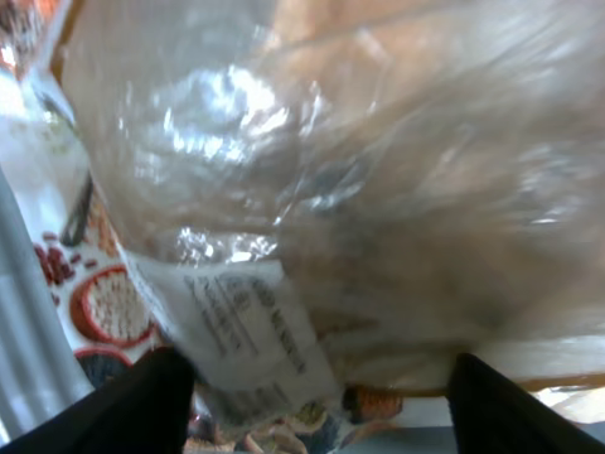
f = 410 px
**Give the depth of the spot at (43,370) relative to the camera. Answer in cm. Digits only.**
12.5

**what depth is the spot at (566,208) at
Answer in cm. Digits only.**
8.6

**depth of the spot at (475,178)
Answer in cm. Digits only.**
8.6

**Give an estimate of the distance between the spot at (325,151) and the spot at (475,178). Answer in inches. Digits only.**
1.3

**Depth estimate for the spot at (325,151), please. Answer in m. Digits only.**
0.085

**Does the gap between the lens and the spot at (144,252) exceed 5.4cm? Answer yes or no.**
yes

